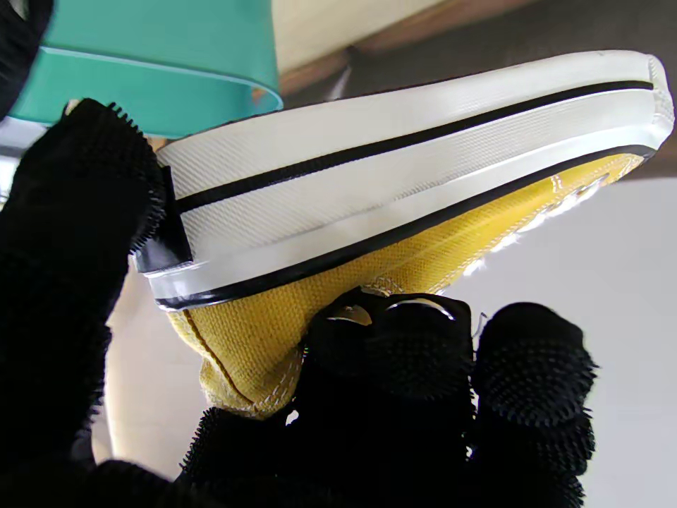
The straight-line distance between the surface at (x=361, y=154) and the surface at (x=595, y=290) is 13.4 inches.
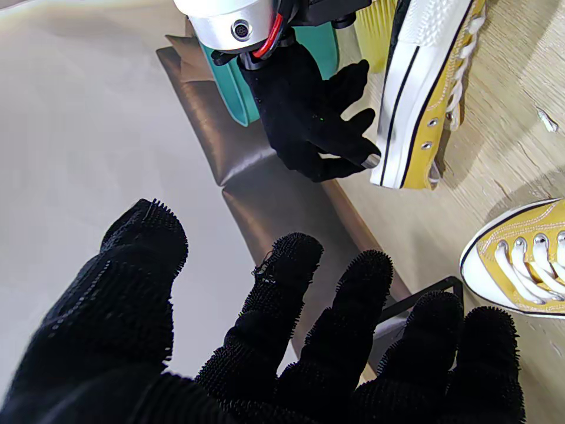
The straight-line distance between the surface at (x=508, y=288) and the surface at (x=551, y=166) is 3.5 inches.
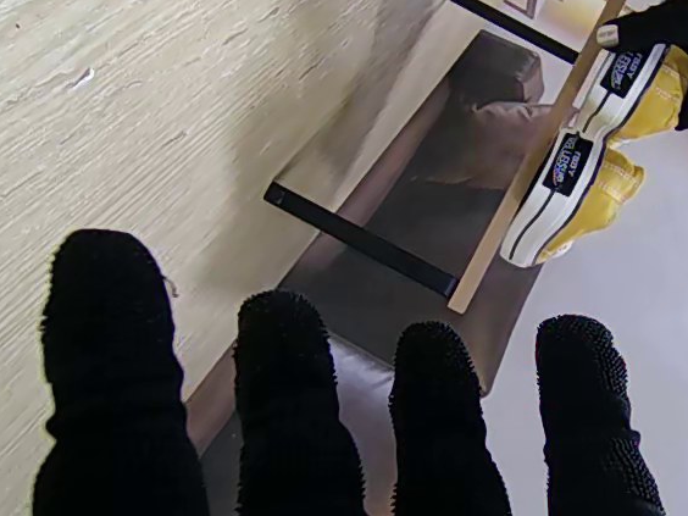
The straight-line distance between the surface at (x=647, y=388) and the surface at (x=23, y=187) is 21.9 inches.
